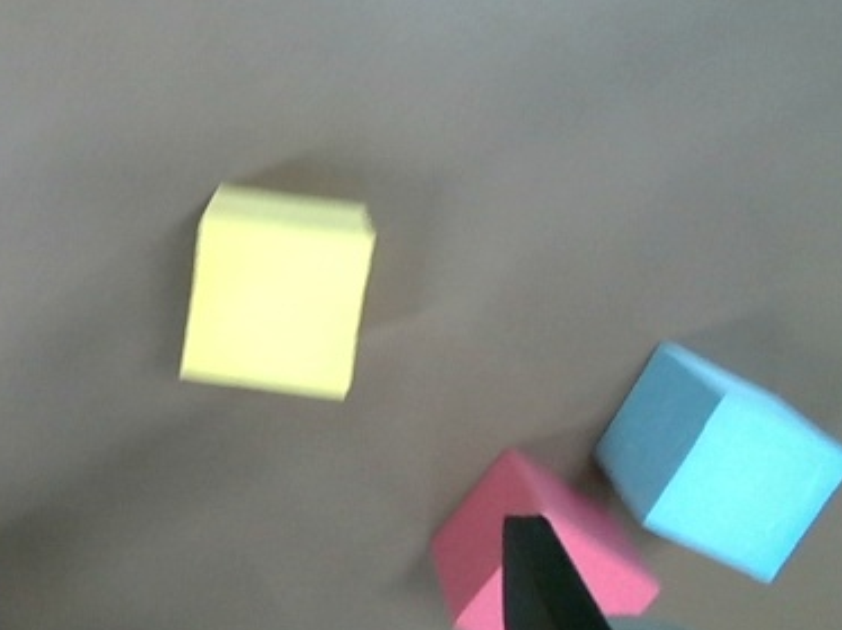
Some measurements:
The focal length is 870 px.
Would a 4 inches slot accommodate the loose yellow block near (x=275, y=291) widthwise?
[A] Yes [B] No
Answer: A
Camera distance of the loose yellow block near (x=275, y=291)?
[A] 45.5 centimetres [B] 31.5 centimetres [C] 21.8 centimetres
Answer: B
